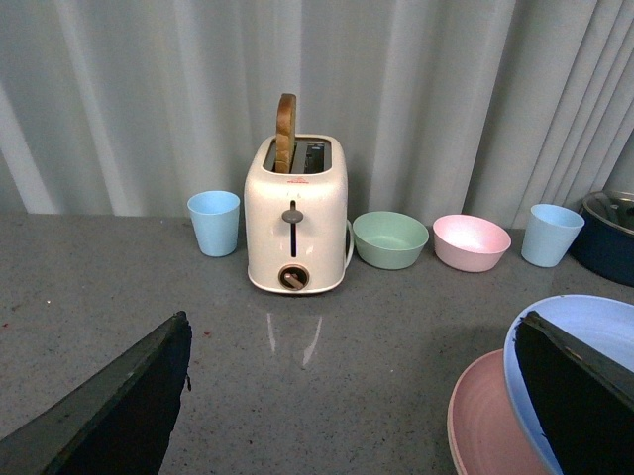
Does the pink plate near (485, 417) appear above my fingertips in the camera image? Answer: no
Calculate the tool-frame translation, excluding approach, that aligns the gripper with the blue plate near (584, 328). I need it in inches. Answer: 9.1in right, 6.7in down
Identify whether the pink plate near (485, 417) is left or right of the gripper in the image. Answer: right
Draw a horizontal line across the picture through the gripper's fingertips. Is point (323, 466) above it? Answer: no
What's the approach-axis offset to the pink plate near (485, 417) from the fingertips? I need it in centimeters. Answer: 16.9cm
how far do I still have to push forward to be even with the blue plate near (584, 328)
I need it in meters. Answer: 0.187m
